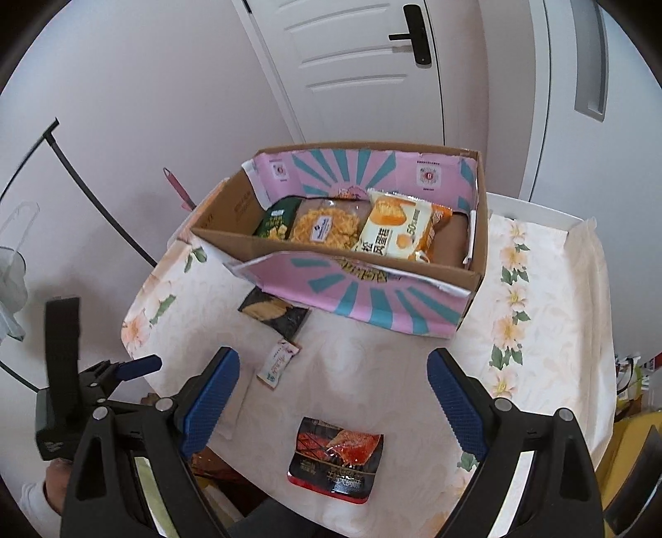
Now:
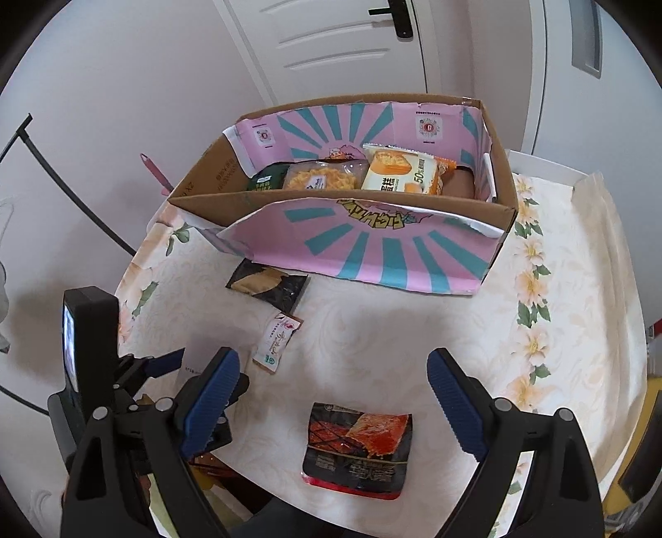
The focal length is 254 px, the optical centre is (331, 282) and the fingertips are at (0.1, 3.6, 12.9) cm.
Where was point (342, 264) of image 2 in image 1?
[338, 303]
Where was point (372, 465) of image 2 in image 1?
[345, 473]
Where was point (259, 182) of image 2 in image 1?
[273, 216]
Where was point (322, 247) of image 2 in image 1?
[322, 288]
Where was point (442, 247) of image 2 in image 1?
[419, 299]
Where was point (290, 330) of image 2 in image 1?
[290, 354]
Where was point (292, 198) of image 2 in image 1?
[297, 249]
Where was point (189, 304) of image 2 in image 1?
[204, 321]
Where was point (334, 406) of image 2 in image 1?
[320, 421]
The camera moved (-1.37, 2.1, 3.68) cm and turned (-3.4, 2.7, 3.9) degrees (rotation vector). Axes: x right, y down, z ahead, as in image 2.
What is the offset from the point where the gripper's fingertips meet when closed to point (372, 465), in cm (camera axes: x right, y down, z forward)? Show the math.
Same point in image 1: (345, 473)
Lens distortion: noticeable, but triangulation still works here
With the camera's turn undone = (345, 473) rotated by (3.4, -2.7, -3.9) degrees = (345, 449)
Shift in x = 345 - 372 = -27 px
Pixels from centre = 345 - 331 = 14 px
Depth = (focal length * move right - pixels from centre * move ahead) / shift = (254 * (-1.37) - 14 * 3.68) / (-27) = (-347.98 - 51.52) / (-27) = -399.5 / (-27) = 14.8 cm
Right of the camera: about 2.9 cm
Down from the camera: about 13.3 cm
Offset = (right, down, depth) - fingertips = (2.9, 13.3, 14.8) - (0.1, 3.6, 12.9) = (2.8, 9.7, 1.9) cm
Is that point where the fingertips would close? no
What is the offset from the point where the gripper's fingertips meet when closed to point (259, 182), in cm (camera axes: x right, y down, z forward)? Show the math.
Same point in image 1: (273, 216)
Lens distortion: too large to triangulate
Depth: about 31.1 cm
Right of the camera: about -9.6 cm
Down from the camera: about -13.4 cm
Offset = (right, down, depth) - fingertips = (-9.6, -13.4, 31.1) - (0.1, 3.6, 12.9) = (-9.7, -17.0, 18.2) cm
Is that point where the fingertips would close? no
